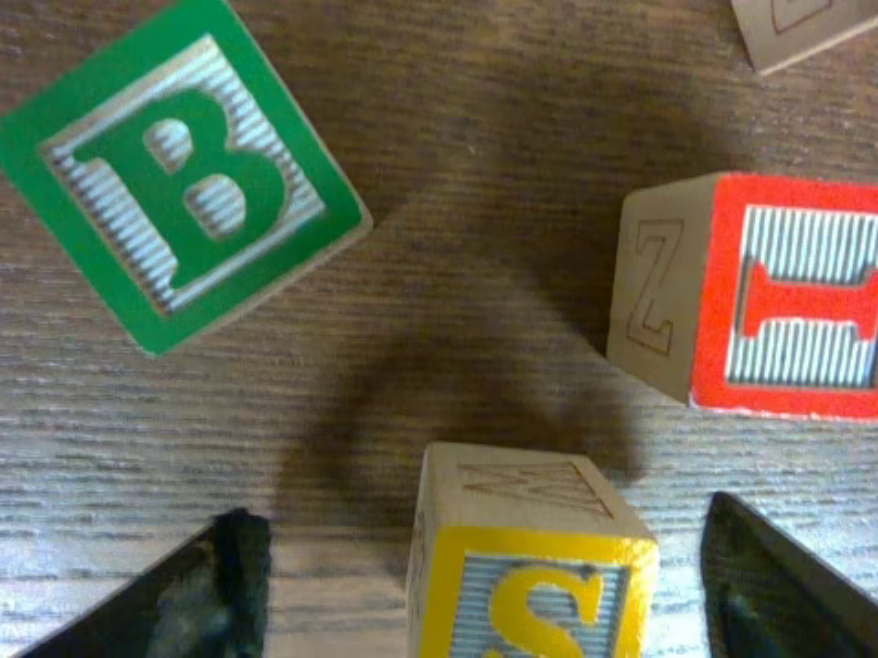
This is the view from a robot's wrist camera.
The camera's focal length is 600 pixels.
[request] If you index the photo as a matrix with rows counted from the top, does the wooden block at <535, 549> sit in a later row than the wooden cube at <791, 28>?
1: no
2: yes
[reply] 2
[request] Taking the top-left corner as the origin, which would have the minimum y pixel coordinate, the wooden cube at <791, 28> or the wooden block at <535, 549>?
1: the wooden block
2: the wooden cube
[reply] 2
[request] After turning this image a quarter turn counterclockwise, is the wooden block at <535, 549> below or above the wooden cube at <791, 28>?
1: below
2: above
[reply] 1
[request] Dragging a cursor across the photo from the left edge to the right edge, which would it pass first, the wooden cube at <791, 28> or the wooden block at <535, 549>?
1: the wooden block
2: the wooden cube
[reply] 1
